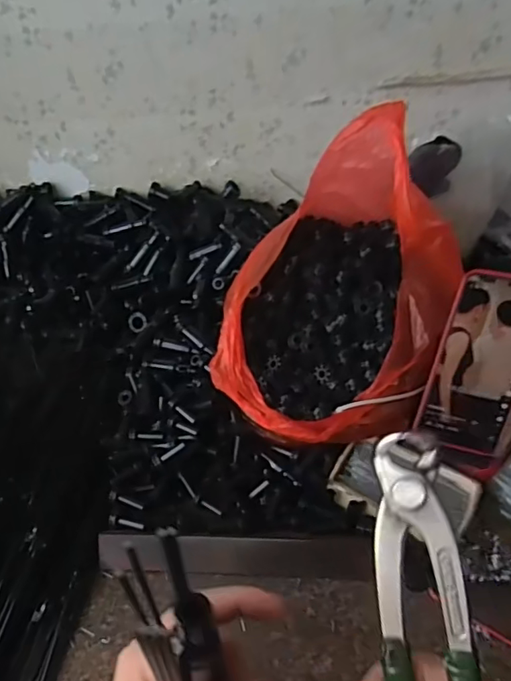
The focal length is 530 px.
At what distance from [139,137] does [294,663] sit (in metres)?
0.680

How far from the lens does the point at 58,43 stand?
2.299 feet

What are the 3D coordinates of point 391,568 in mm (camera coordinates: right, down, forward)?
(59, 103, 234)

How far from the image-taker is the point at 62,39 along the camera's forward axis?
2.293ft

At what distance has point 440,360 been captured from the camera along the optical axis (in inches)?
22.07

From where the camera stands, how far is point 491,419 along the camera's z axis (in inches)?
21.62

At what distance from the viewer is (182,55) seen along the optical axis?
2.392 feet

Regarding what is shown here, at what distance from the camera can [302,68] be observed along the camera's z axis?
0.756m

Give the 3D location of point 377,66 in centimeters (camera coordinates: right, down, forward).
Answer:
(13.4, -31.5, 76.5)

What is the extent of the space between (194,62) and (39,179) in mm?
266

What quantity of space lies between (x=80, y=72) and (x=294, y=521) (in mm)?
609

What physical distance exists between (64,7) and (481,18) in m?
0.479

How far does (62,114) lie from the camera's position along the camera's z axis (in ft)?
2.459

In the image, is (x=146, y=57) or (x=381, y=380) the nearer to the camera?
(x=381, y=380)

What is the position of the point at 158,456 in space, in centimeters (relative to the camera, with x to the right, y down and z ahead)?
(-10.2, 12.4, 53.0)

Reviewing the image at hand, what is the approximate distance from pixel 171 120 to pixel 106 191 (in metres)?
0.134

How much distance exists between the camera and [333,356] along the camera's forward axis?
0.578 meters

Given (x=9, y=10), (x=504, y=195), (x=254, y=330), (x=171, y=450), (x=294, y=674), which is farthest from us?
(x=504, y=195)

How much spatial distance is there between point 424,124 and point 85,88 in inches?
17.37

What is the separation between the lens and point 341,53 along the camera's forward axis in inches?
29.61

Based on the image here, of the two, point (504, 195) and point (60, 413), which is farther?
point (504, 195)

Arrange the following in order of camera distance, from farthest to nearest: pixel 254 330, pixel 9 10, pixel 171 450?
1. pixel 9 10
2. pixel 254 330
3. pixel 171 450
